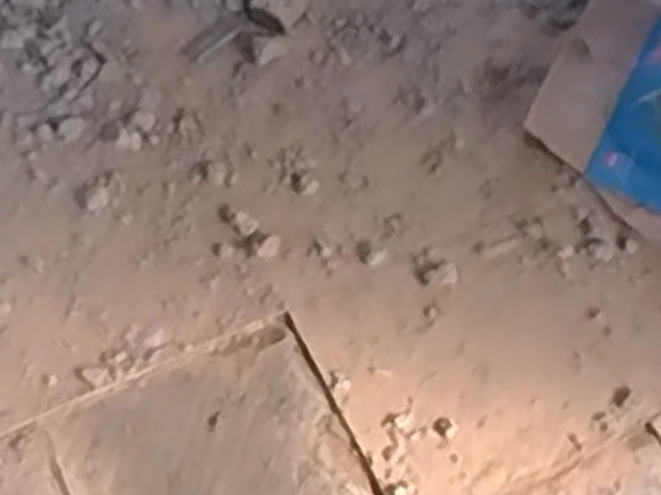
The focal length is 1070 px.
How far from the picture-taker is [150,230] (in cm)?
167.6

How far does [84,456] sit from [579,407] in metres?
0.699

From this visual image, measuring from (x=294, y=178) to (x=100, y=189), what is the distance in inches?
12.16

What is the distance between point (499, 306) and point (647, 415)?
0.866 ft

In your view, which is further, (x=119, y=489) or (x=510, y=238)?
(x=510, y=238)

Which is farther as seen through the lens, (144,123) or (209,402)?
(144,123)

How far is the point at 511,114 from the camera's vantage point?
1760mm

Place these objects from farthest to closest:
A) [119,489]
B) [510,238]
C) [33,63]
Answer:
[33,63] > [510,238] > [119,489]

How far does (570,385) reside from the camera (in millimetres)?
1543

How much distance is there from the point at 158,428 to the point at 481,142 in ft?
2.249

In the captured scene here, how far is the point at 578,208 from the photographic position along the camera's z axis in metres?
1.674

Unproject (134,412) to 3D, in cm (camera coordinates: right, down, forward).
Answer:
(-27.9, 23.5, 154.3)

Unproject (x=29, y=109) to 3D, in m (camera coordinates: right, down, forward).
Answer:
(-0.503, -0.231, 1.800)

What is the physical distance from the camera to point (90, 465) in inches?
59.27

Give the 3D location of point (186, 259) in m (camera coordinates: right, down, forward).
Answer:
(-0.221, 0.018, 1.656)

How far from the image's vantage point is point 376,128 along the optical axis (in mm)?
1779

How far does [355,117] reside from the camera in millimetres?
1791

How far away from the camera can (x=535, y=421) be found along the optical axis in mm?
1515

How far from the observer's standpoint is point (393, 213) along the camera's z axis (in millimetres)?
1688

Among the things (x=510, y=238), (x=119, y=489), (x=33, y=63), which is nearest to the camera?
(x=119, y=489)

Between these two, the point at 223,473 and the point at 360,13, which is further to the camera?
the point at 360,13

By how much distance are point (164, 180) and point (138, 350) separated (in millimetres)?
296

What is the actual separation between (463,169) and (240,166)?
1.180ft
